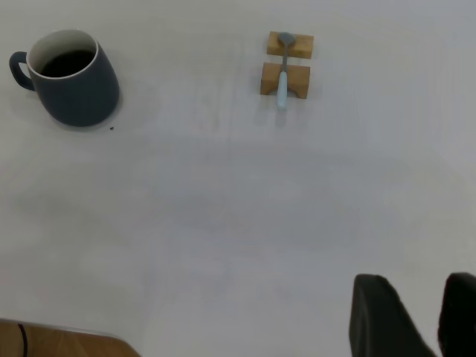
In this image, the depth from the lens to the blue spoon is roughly 563mm.
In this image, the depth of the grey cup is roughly 487mm.
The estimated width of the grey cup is 88mm.
